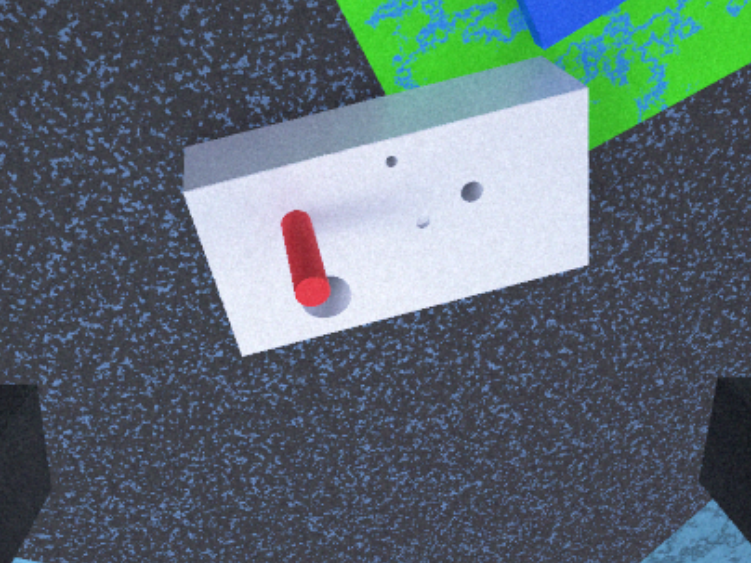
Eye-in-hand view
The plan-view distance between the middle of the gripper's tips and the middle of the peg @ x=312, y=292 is 0.07 m.
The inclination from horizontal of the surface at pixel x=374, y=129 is 90°.
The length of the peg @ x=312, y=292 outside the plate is 0.05 m.
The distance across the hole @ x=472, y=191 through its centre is 0.01 m.
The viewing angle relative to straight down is 37°.
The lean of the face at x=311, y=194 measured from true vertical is 90°.
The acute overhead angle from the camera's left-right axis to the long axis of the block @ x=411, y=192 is 9°.
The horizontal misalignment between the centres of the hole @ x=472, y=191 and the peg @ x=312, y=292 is 0.08 m.
